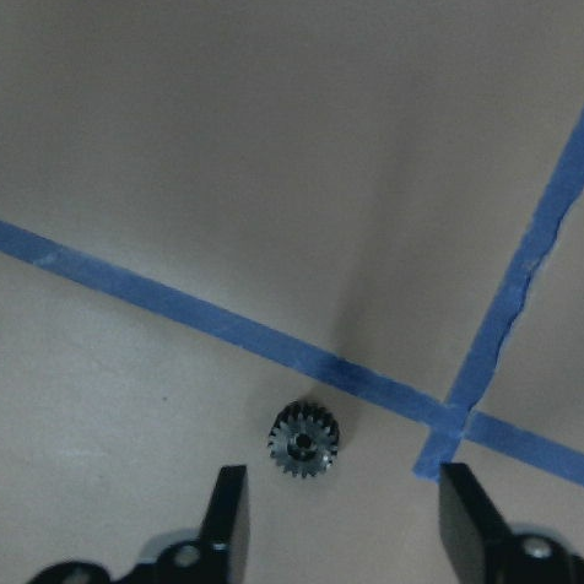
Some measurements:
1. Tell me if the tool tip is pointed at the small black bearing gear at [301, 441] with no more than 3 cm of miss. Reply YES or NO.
YES
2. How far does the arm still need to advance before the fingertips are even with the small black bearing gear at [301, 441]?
2.0 cm
